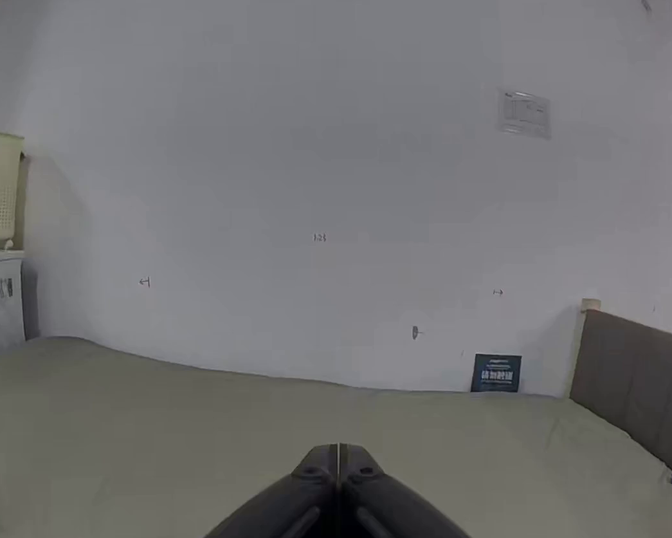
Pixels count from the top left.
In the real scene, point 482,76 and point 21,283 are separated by 195.3 centimetres, point to point.
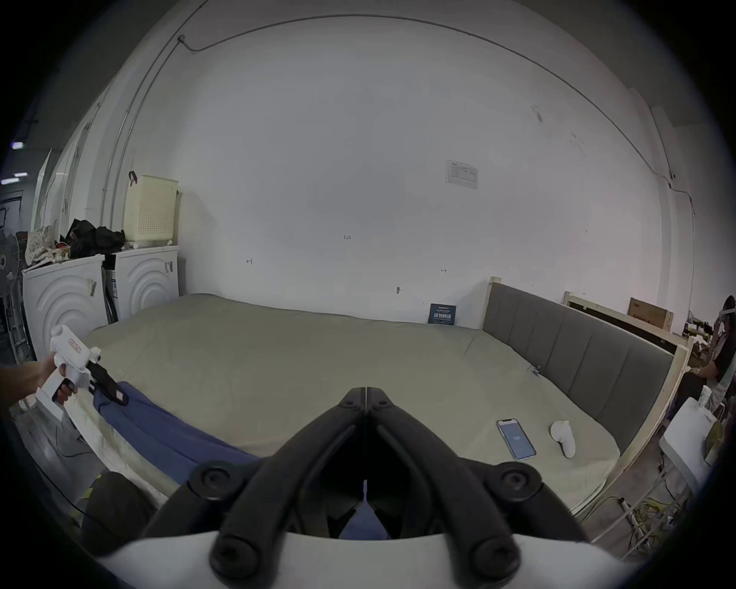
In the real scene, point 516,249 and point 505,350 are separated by 79.4 centimetres, point to point.
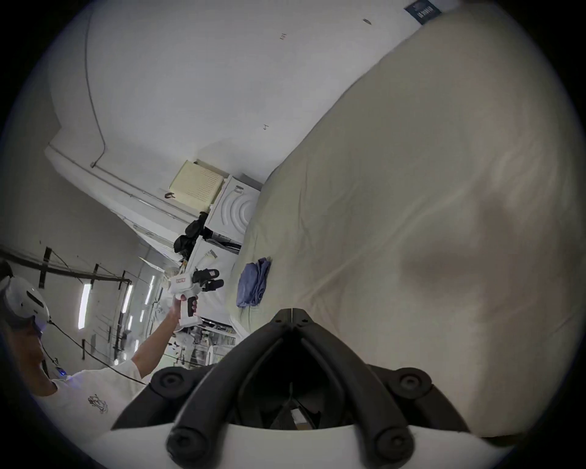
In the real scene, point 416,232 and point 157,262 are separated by 684.6 centimetres, point to point.
